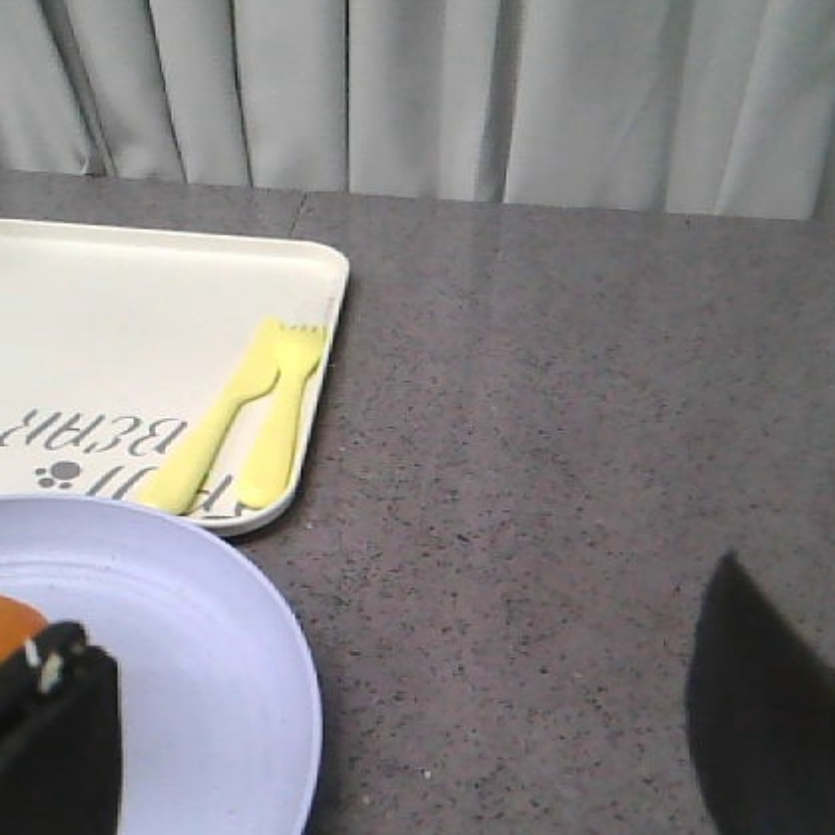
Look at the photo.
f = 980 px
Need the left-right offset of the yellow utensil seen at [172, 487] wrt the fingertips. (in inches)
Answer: Something like 3.7 in left.
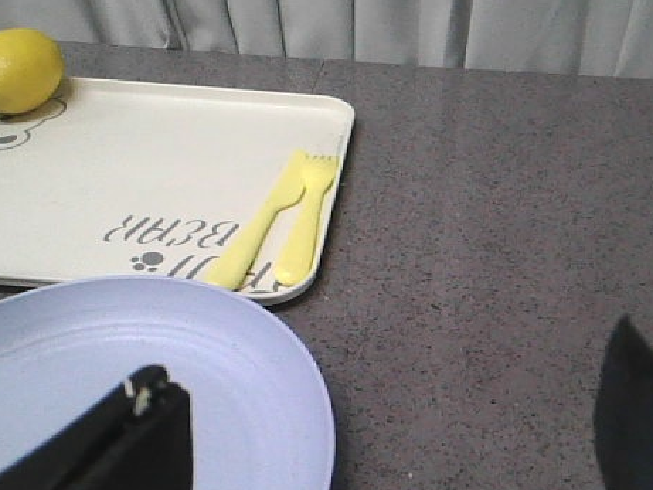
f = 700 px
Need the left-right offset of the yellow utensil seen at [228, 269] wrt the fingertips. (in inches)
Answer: Something like 3.7 in left.
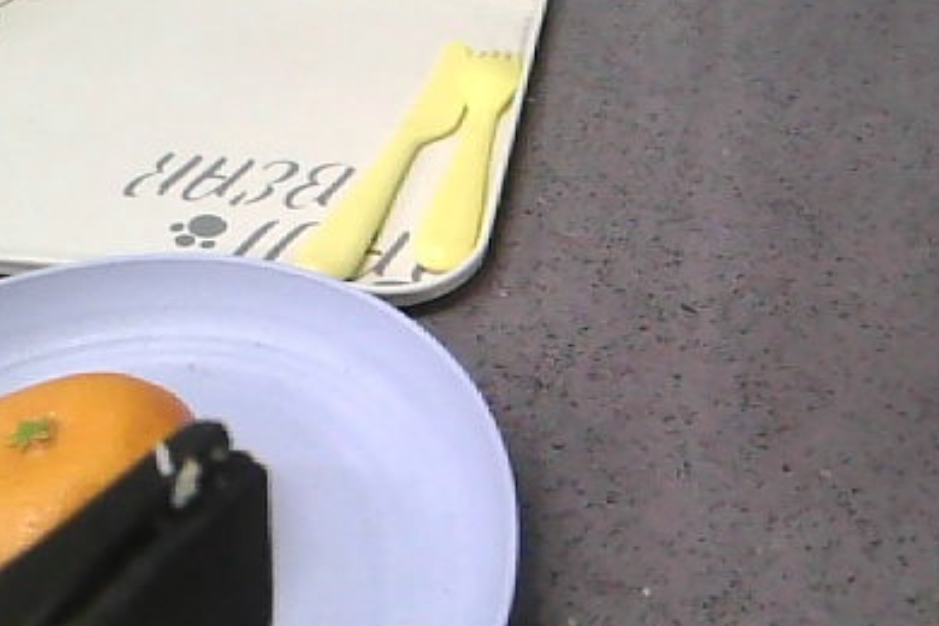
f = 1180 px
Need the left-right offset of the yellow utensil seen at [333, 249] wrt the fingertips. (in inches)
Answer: Something like 3.7 in left.
